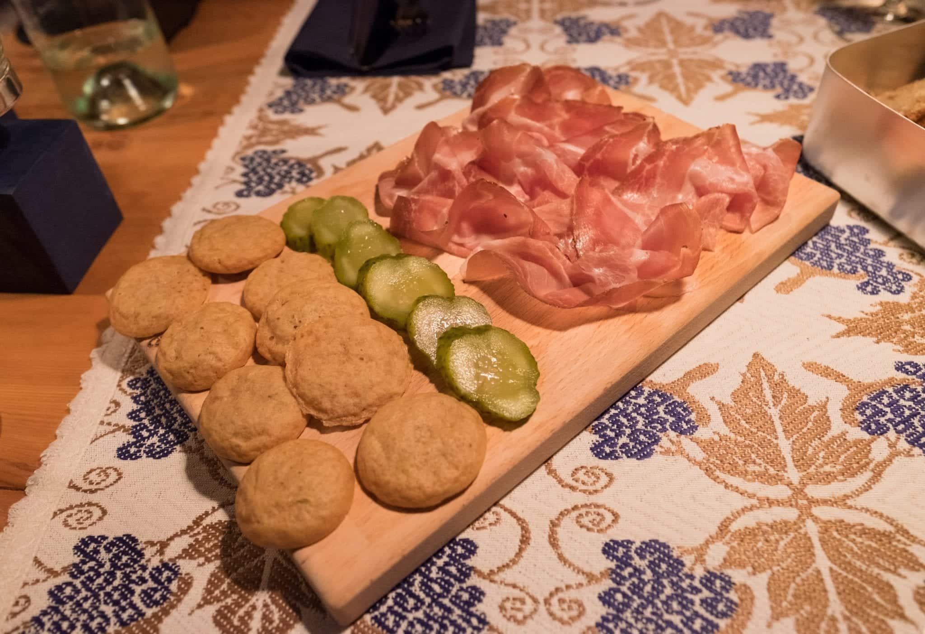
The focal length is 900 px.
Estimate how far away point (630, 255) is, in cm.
42.8
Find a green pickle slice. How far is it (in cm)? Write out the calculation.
Location: (489, 370)
Edges: (442, 334), (535, 405)
Size in the image = √((535 − 442)² + (405 − 334)²) = 117 px
Real size ≈ 5.0 cm
Distance from the camera = focal length × real size ÷ size in the image = 900 × 5.0 ÷ 117 = 38.5 cm
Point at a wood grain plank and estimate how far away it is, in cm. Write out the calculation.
Location: (564, 382)
Edges: (298, 553), (814, 182)
Size in the image = √((814 − 298)² + (553 − 182)²) = 636 px
Real size ≈ 28.5 cm
Distance from the camera = focal length × real size ÷ size in the image = 900 × 28.5 ÷ 636 = 40.3 cm
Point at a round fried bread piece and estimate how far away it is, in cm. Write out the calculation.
Location: (421, 450)
Edges: (360, 476), (484, 423)
Size in the image = √((484 − 360)² + (476 − 423)²) = 135 px
Real size ≈ 5.3 cm
Distance from the camera = focal length × real size ÷ size in the image = 900 × 5.3 ÷ 135 = 35.3 cm
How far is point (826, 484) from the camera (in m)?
0.37
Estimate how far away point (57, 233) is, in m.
0.48
